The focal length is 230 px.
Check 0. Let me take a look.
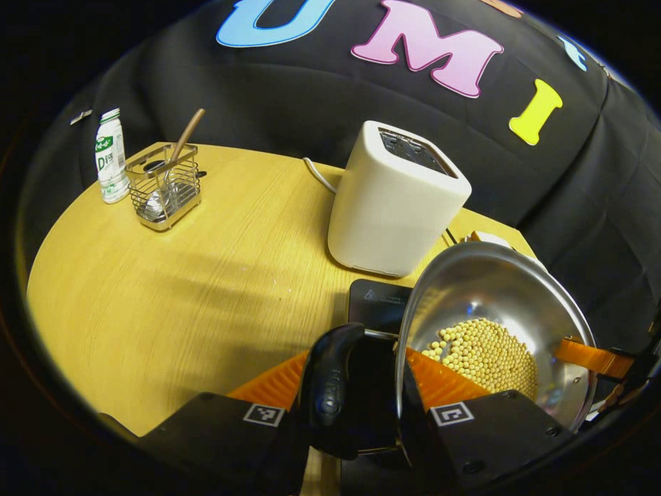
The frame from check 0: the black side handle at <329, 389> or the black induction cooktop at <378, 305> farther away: black induction cooktop
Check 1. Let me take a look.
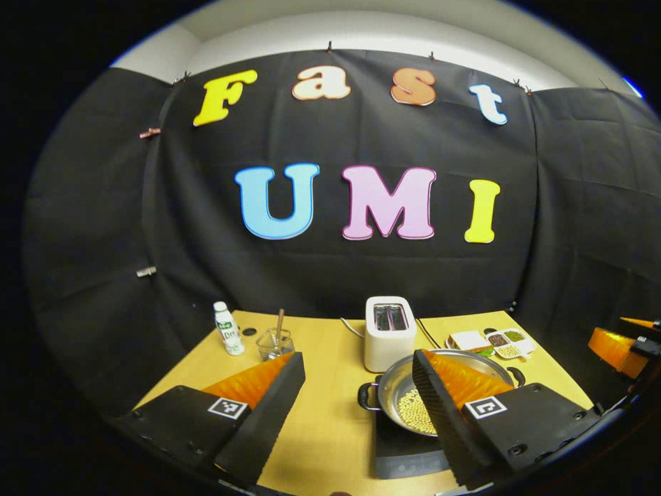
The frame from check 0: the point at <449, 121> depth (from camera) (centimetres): 47.2
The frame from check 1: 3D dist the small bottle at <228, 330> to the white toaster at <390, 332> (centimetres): 44.8
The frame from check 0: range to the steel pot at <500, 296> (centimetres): 19.9
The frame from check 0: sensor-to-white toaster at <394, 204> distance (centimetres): 20.8
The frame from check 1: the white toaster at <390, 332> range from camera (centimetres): 49.0
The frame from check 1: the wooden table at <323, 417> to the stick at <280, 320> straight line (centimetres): 33.6
